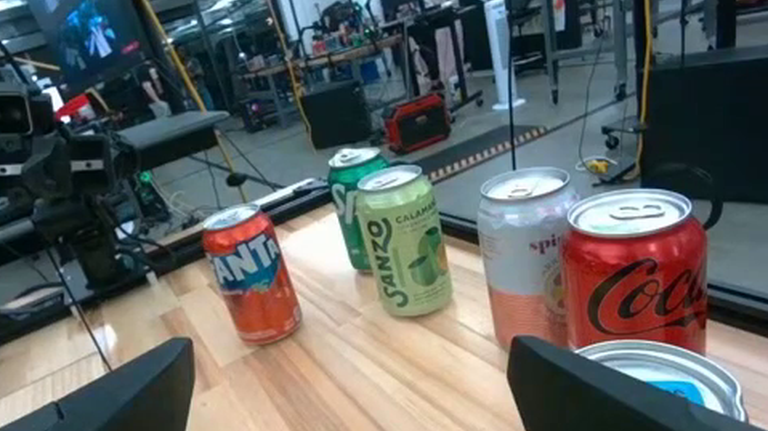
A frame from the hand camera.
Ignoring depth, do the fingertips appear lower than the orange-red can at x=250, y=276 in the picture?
Yes.
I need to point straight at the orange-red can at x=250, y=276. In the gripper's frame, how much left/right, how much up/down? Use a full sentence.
To line the gripper up with the orange-red can at x=250, y=276 in its own frame, it should move 62 millimetres left and 113 millimetres down.
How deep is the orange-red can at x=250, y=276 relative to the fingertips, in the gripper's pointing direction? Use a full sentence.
Along the tool axis, the orange-red can at x=250, y=276 sits beyond the tool tip by 326 millimetres.
